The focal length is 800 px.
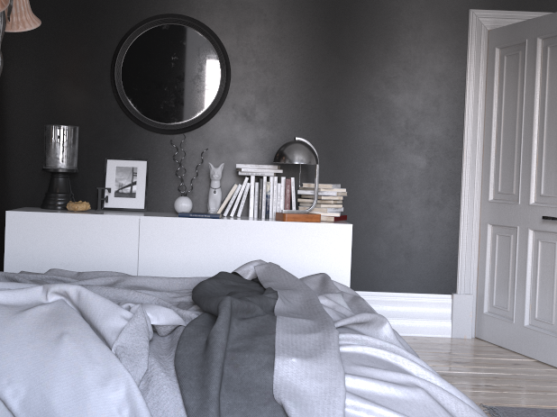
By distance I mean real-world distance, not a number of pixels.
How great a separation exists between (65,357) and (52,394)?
0.13 meters

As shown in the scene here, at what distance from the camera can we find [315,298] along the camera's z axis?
332cm

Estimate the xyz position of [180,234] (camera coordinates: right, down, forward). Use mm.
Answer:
(-676, 180, 5495)

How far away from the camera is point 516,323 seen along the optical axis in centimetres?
587

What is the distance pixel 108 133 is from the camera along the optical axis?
6.07 m

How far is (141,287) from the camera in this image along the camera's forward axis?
136 inches

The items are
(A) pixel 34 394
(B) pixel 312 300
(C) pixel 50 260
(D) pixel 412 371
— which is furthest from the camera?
(C) pixel 50 260

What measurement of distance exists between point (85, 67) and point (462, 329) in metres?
3.54

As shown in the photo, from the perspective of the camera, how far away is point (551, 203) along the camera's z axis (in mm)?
5559

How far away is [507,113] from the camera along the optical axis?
6.04m

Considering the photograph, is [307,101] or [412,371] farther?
[307,101]

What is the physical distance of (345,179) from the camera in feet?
20.4

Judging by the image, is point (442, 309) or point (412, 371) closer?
point (412, 371)

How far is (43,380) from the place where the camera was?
2304 millimetres

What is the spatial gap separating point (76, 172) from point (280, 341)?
374 centimetres

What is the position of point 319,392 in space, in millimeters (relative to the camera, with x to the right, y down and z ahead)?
(115, 523, 2312)

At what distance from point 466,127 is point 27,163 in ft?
11.1

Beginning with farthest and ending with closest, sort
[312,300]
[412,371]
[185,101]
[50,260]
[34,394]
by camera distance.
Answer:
[185,101] > [50,260] > [312,300] > [412,371] > [34,394]

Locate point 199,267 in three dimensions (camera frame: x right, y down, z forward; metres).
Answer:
(-0.55, 0.41, 5.52)

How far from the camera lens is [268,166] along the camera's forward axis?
584 cm

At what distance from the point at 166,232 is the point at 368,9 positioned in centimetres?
235

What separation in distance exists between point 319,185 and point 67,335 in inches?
139

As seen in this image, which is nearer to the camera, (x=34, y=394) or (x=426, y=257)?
(x=34, y=394)
